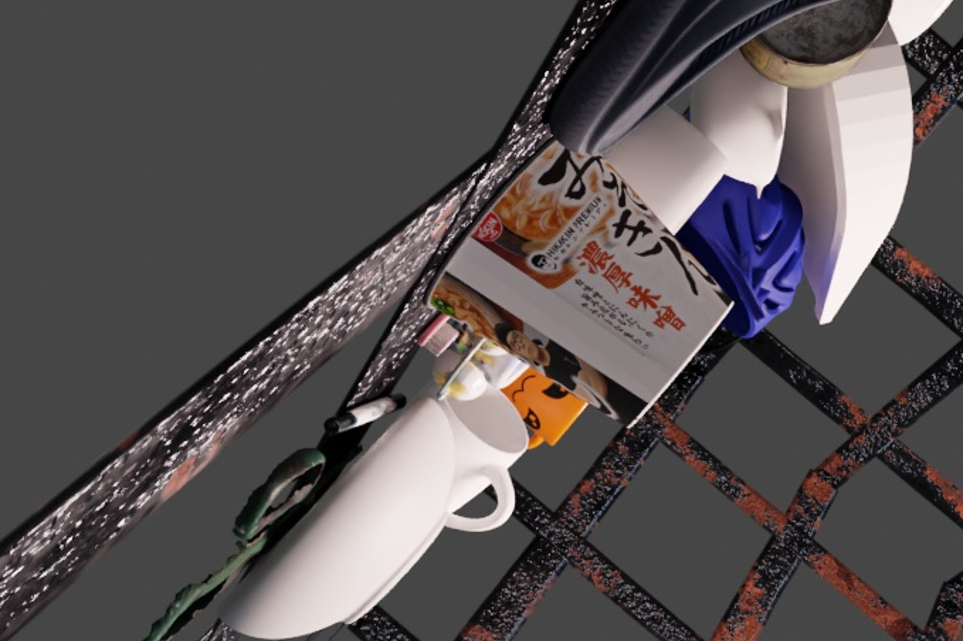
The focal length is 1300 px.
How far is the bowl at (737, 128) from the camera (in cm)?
87.2
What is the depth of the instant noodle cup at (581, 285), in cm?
67.9
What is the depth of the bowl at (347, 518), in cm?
79.2
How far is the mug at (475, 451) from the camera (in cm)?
89.8
